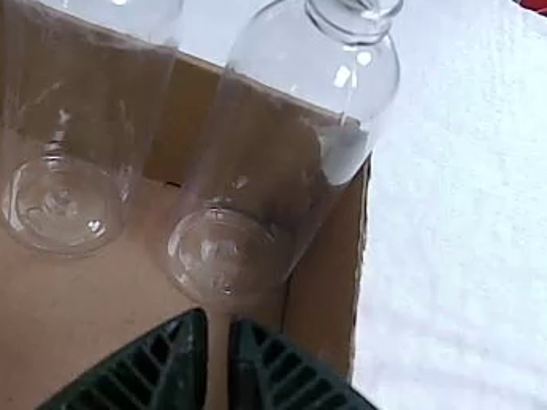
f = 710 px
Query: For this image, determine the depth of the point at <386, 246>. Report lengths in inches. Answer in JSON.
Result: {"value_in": 11.4}
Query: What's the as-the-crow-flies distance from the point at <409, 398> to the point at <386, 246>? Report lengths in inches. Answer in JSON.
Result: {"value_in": 2.7}
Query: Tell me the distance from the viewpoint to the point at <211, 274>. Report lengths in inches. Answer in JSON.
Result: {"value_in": 8.8}
